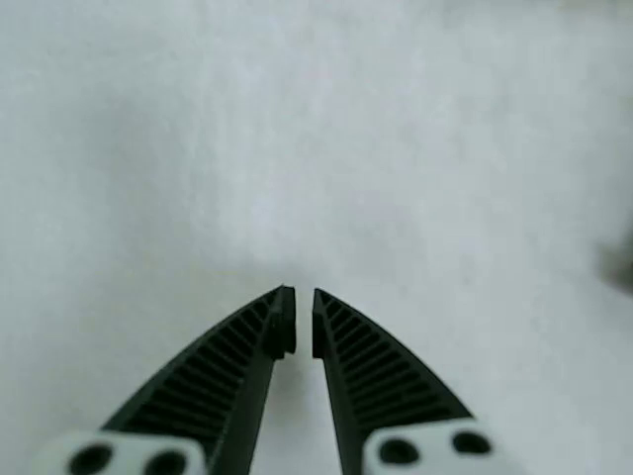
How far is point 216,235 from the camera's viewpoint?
0.518 ft

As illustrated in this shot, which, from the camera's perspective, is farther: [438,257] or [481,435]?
[438,257]

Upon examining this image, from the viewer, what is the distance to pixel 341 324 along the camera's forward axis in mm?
115

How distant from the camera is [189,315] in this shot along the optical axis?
0.517ft

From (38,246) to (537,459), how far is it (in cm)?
18.9

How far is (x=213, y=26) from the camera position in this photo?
165 millimetres

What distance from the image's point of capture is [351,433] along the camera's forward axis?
0.274ft

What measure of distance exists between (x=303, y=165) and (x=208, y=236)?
0.042 meters

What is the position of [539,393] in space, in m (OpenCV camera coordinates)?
(0.064, 0.045, 0.129)

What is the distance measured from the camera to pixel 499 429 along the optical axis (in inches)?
5.13

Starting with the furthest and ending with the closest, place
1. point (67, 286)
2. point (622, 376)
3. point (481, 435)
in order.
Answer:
point (67, 286)
point (622, 376)
point (481, 435)

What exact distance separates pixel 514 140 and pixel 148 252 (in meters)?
0.130

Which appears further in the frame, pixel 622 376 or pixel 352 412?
pixel 622 376

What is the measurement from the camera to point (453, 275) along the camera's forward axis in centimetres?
13.8

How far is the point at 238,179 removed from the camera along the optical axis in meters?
0.158

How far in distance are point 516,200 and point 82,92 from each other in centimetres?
16.5

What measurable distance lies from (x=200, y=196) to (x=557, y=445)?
137 mm

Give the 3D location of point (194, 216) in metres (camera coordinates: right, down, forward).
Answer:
(-0.044, -0.007, 0.161)

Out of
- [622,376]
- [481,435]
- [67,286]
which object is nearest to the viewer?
[481,435]

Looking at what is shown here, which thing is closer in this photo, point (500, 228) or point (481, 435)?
point (481, 435)

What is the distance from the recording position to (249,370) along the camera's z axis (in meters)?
0.097

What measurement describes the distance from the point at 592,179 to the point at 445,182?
4.1 cm

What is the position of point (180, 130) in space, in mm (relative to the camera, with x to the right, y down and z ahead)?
(-51, -39, 165)
